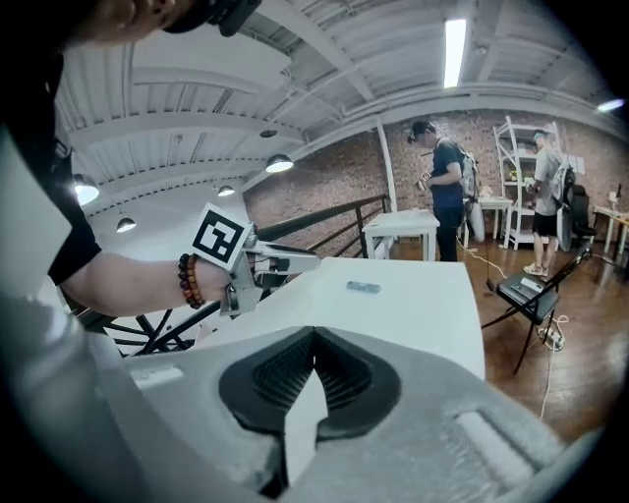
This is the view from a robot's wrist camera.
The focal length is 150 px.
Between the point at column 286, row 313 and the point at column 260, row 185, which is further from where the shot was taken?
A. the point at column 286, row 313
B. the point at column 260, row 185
B
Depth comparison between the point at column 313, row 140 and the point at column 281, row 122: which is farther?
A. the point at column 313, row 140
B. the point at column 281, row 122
A
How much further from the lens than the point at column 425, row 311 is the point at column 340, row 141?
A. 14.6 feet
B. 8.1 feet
B
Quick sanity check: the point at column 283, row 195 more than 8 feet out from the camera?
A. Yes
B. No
A
